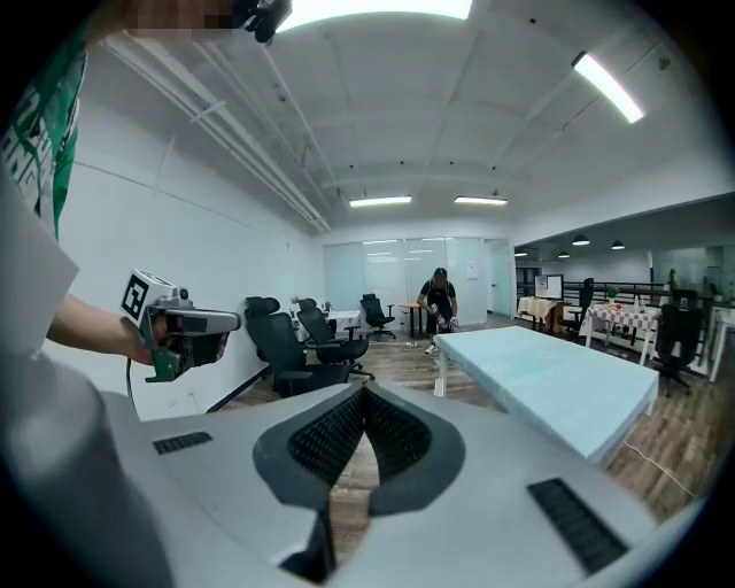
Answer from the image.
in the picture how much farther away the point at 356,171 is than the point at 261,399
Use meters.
about 1.57 m
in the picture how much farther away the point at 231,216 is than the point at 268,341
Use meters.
about 0.48 m
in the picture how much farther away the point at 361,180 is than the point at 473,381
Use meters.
about 1.54 m
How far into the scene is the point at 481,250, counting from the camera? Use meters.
about 4.15 m
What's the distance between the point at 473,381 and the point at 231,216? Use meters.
about 3.58 m
